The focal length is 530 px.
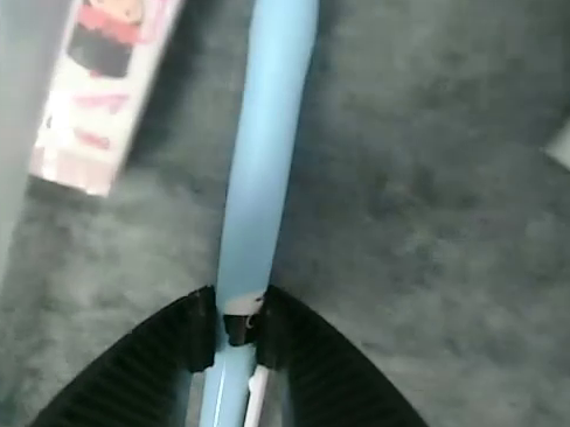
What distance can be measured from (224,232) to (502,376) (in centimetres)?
8.1

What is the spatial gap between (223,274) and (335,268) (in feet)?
0.088

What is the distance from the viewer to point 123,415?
0.089 metres

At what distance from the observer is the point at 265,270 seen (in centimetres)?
11.7

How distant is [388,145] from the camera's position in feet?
0.370

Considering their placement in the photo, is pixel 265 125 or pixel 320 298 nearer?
pixel 265 125

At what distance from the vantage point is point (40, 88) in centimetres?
10.8

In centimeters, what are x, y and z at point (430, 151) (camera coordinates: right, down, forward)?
(3.1, -1.3, 11.3)

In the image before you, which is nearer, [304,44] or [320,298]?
[304,44]

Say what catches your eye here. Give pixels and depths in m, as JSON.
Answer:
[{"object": "slim light-blue plastic pen", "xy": [266, 165], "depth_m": 0.109}]

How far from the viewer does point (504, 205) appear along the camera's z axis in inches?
4.64

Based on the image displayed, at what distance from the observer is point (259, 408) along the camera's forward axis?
13.0 cm

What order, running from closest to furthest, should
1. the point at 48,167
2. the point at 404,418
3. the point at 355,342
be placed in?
the point at 404,418
the point at 48,167
the point at 355,342

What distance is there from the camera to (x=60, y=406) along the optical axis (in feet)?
0.285

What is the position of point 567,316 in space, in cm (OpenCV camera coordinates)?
(6.8, 2.5, 12.9)

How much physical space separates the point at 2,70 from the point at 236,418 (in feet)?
0.308

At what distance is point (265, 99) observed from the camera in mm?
104
